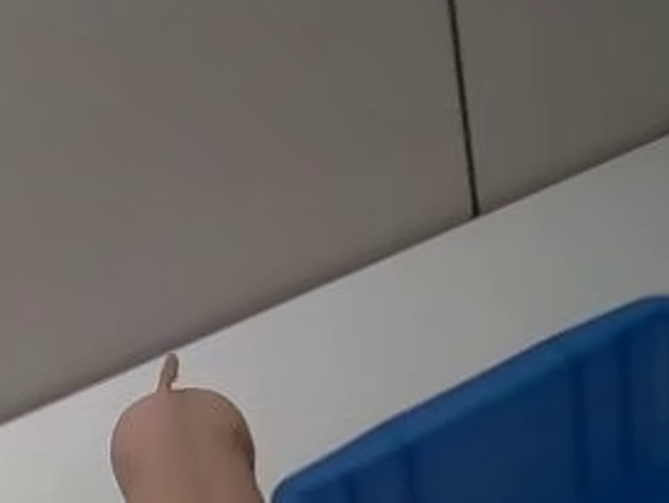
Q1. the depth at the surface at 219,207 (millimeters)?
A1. 528 mm

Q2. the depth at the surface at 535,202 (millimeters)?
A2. 632 mm

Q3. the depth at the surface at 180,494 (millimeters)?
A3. 164 mm

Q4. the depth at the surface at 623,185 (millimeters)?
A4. 637 mm

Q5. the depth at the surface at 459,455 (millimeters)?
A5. 328 mm

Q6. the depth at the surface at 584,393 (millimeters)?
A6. 354 mm

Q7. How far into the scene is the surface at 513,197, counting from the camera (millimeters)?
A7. 646 mm

